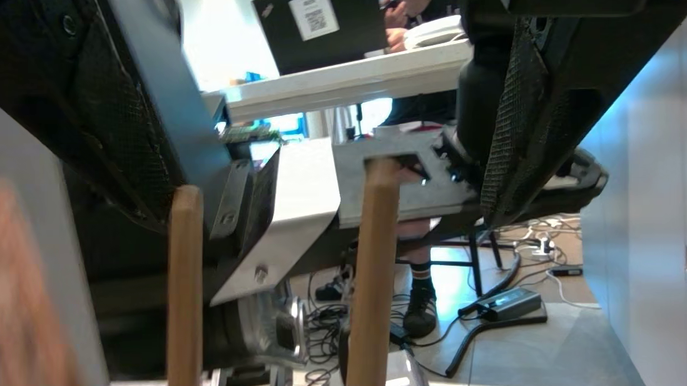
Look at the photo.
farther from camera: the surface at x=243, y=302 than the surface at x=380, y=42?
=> no
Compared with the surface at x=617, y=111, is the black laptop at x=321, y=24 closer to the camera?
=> no
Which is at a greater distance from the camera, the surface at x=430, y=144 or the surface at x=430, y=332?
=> the surface at x=430, y=332
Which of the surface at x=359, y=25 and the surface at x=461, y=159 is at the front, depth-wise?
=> the surface at x=461, y=159
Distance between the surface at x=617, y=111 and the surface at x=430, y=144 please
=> approx. 652 mm
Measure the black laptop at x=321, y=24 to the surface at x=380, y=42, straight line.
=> approx. 157 mm
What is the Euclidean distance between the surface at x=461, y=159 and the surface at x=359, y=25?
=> approx. 773 mm
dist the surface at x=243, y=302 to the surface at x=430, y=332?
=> approx. 1104 mm
